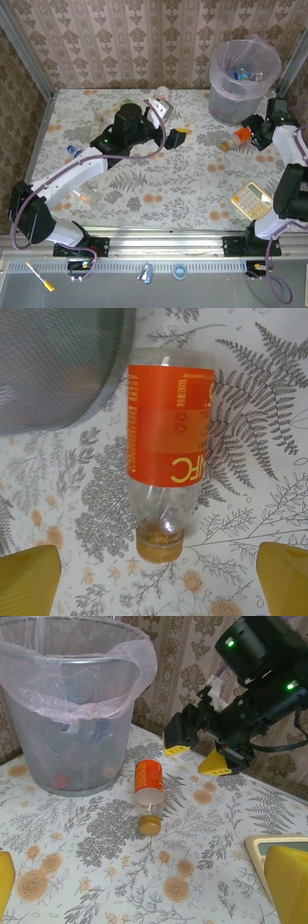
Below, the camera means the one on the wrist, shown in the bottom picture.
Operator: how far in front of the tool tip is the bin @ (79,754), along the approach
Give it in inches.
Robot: Around 13.2 in
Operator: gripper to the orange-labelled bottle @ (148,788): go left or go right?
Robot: Right
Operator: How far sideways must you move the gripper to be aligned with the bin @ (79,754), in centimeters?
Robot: 9.6 cm to the left
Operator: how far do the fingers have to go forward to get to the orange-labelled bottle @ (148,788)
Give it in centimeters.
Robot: Around 33.8 cm
